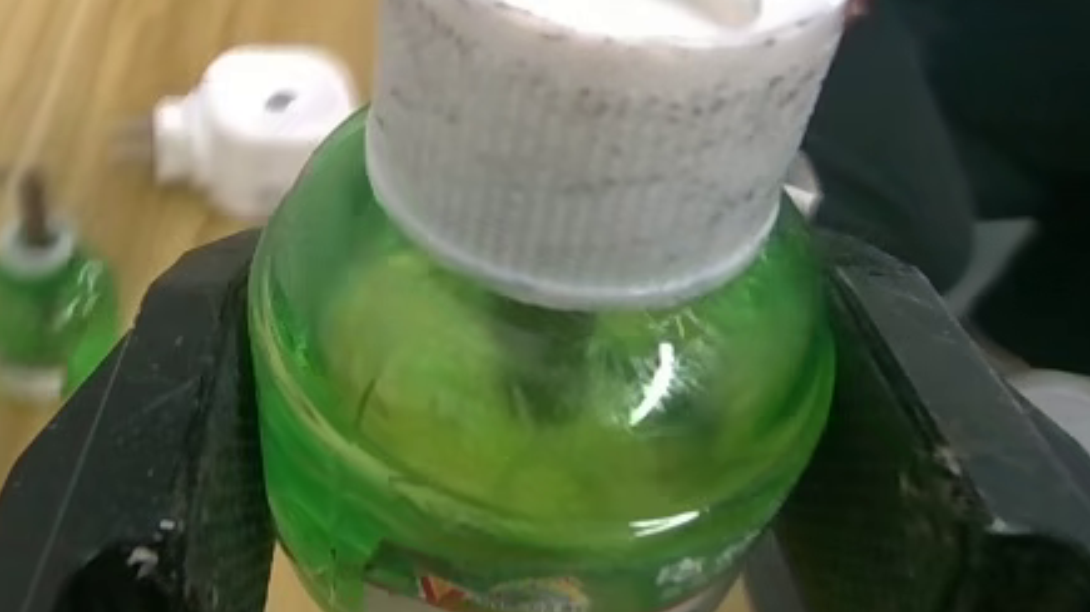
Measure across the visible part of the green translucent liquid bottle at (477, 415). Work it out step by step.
Physical size ≈ 3.8 cm
Endpoints: (256, 371), (792, 478)
Size in the image = √((792 − 256)² + (478 − 371)²) = 547 px
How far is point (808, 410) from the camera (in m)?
0.067
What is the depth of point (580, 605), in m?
0.066
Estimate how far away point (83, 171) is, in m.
0.374
